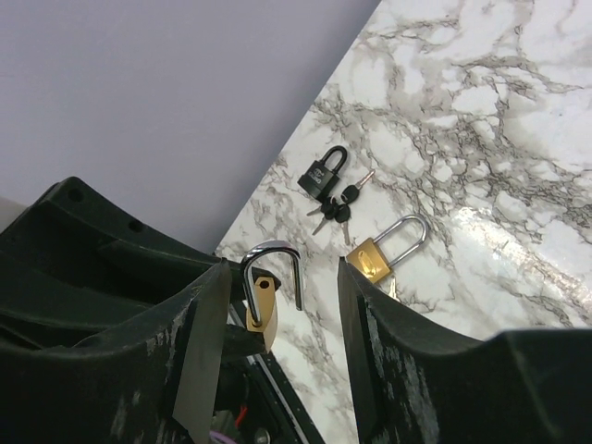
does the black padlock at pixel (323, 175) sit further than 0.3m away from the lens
Yes.

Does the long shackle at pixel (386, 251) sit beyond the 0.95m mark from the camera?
No.

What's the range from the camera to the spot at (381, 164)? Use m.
Around 0.518m.

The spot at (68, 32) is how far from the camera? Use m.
Around 0.450m.

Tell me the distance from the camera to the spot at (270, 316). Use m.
Around 0.174m.

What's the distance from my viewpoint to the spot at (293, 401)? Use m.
Around 0.516m.

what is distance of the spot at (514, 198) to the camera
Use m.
Around 0.391m.

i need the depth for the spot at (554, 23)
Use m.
Around 0.411m.

